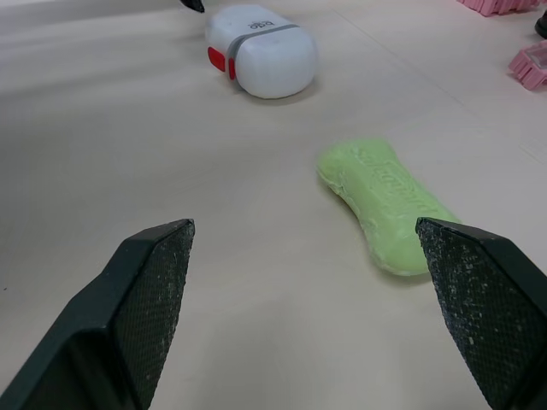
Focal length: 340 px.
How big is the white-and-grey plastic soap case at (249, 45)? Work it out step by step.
Actual size ≈ 9.8 cm
Edges: (209, 22), (311, 81)
Size in the image = sqrt((311 - 209)^2 + (81 - 22)^2) = 118 px
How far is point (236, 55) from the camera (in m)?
0.247
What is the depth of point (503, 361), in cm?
6.5
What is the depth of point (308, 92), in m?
0.268
